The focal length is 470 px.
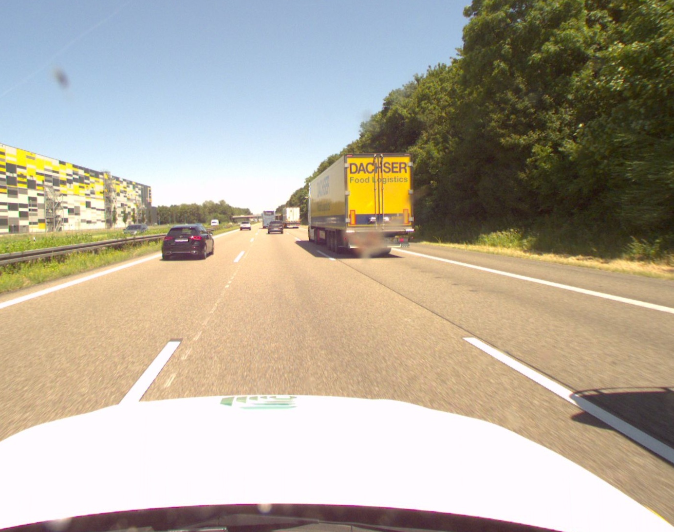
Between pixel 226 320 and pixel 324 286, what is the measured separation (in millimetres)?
3875

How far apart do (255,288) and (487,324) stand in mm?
5241

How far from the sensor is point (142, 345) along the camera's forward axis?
223 inches

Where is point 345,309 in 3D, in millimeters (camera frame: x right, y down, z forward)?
(67, 710, 8222)

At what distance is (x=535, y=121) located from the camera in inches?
988

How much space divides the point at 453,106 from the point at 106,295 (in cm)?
3079

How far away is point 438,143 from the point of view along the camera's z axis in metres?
39.4

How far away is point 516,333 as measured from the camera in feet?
22.0

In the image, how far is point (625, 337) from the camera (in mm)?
6656

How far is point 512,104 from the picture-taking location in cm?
2654

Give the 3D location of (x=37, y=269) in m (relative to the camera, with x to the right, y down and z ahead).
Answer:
(-8.55, 0.17, 12.31)

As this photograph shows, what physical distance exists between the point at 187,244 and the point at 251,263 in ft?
7.97

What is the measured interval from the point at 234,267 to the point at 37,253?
21.9 ft

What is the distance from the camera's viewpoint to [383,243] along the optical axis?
58.2 feet

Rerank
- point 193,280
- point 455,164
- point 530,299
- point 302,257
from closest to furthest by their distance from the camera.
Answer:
point 530,299
point 193,280
point 302,257
point 455,164

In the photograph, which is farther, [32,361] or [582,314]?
[582,314]

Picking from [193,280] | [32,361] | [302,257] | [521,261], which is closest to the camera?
[32,361]

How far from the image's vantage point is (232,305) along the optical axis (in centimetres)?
848

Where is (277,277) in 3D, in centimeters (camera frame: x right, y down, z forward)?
(-165, 30, 1265)

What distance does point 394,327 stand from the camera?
272 inches

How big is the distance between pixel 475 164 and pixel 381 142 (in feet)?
82.3

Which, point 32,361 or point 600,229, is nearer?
point 32,361

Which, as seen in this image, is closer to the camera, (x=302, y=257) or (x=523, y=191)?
(x=302, y=257)
